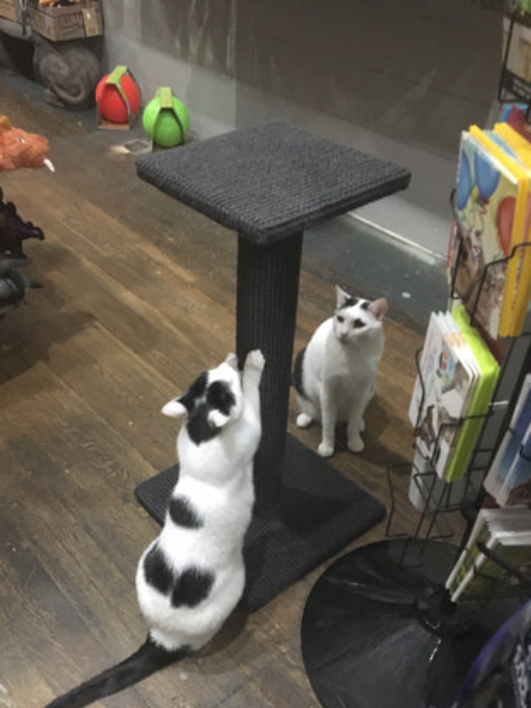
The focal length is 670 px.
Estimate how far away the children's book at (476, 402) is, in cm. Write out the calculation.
Edges: (458, 303), (455, 480)
Actual span ≈ 26.4 cm
Span in the image = sqrt((458 - 455)^2 + (480 - 303)^2) = 177 px
Depth = focal length * actual span / span in the image = 670 * 26.4 / 177 = 99.9 cm
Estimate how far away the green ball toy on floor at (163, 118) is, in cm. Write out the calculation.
Edges: (166, 86), (166, 148)
Actual span ≈ 32.3 cm
Span in the image = 148 - 86 = 62 px
Depth = focal length * actual span / span in the image = 670 * 32.3 / 62 = 349.0 cm
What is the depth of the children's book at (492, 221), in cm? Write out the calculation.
Edges: (510, 149), (486, 332)
Actual span ≈ 24.9 cm
Span in the image = sqrt((510 - 486)^2 + (332 - 149)^2) = 185 px
Depth = focal length * actual span / span in the image = 670 * 24.9 / 185 = 90.2 cm
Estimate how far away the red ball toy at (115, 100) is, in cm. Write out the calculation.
Edges: (118, 65), (118, 127)
Actual span ≈ 35.2 cm
Span in the image = 127 - 65 = 62 px
Depth = focal length * actual span / span in the image = 670 * 35.2 / 62 = 380.4 cm
